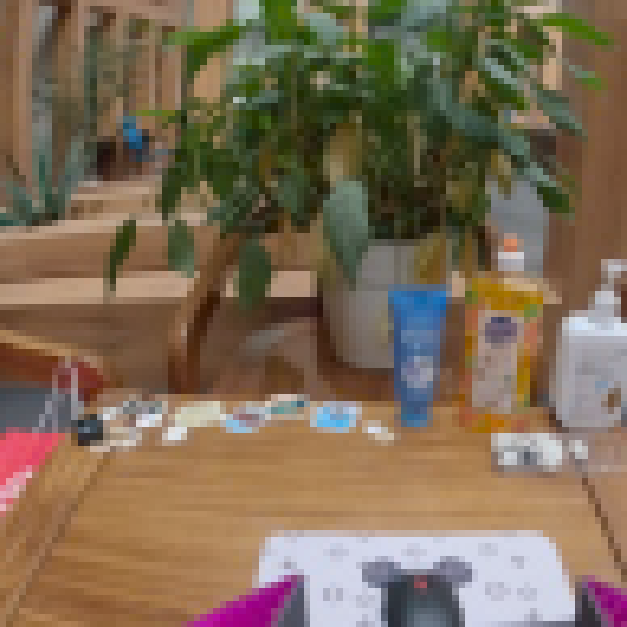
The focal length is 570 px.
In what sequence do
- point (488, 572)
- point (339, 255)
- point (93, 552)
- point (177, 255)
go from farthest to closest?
point (177, 255) → point (339, 255) → point (93, 552) → point (488, 572)

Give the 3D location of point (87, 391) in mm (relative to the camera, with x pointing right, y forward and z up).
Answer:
(-375, 865, -113)

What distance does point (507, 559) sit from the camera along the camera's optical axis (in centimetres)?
42.1

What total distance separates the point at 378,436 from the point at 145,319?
4.300 feet

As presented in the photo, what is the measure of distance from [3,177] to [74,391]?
17.255ft

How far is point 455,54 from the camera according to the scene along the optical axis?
3.090ft

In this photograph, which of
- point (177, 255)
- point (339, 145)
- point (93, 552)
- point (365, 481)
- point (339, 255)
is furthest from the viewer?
point (177, 255)

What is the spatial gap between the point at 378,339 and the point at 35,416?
52.76 inches

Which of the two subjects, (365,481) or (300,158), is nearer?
(365,481)

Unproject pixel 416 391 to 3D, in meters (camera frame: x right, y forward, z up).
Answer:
(0.115, 0.622, -0.086)

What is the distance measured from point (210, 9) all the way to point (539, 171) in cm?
435.2

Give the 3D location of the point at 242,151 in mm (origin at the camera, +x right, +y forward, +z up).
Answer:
(-175, 1263, 371)

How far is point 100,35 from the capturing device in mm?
5831

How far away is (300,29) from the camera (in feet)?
2.912

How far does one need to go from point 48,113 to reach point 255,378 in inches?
220.78

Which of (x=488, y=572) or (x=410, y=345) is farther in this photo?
(x=410, y=345)

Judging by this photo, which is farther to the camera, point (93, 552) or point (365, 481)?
point (365, 481)

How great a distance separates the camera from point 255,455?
0.595m

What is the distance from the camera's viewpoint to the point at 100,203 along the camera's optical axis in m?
3.197

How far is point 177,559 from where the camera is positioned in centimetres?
45.1

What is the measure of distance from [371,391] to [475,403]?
48.2cm

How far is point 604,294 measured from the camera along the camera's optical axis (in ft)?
1.850

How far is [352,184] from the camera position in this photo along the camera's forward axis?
2.835 feet
